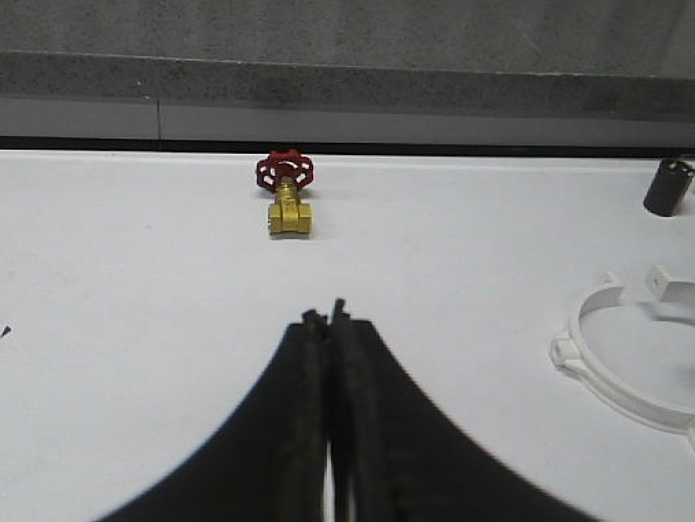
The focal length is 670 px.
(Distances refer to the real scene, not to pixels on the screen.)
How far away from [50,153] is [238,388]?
13.07 inches

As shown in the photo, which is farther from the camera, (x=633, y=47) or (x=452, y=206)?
(x=633, y=47)

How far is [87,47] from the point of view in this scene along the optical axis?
57.6cm

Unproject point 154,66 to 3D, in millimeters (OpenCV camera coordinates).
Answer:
(-170, -171, 579)

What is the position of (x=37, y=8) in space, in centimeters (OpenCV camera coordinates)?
(-29.9, -24.3, 62.9)

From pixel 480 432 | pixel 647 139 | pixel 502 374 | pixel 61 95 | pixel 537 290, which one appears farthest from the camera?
pixel 647 139

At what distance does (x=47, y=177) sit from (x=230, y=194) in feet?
0.531

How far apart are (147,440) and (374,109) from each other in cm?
37.4

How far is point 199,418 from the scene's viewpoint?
0.415 m

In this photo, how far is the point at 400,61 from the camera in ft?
2.074

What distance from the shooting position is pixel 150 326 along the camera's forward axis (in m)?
0.468

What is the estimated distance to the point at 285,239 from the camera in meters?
0.558

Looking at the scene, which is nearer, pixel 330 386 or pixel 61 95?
pixel 330 386

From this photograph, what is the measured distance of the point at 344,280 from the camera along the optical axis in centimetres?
52.7

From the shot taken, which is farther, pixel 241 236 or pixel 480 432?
pixel 241 236

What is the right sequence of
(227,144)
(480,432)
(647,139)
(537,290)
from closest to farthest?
(480,432), (537,290), (227,144), (647,139)

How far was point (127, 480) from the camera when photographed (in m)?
0.379

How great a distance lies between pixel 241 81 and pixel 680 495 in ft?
1.495

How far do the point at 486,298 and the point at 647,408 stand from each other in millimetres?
132

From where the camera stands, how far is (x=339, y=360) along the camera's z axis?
0.370 ft

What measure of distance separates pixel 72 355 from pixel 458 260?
0.302 metres

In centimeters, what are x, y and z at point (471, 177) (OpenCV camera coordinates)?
(12.2, -8.2, 66.1)

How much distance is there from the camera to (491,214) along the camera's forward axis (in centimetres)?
61.5
